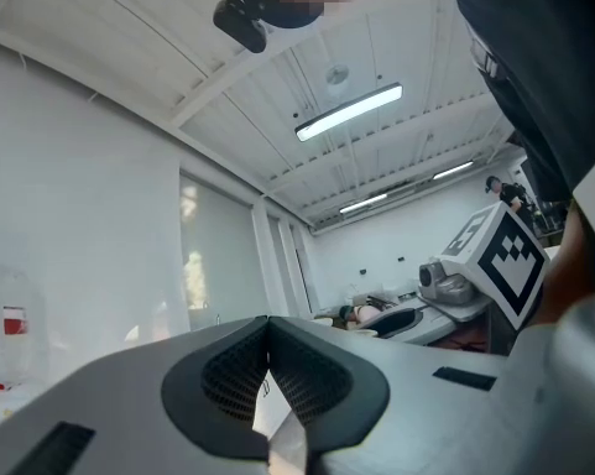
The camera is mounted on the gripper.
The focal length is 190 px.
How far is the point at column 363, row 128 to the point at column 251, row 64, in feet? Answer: Roughly 6.3 feet.
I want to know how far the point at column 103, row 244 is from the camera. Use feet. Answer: Roughly 2.5 feet.
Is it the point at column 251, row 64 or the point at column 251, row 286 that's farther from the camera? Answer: The point at column 251, row 286.
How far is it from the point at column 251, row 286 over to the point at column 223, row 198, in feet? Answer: Roughly 4.3 feet.
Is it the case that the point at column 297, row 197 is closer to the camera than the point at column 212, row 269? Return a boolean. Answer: False
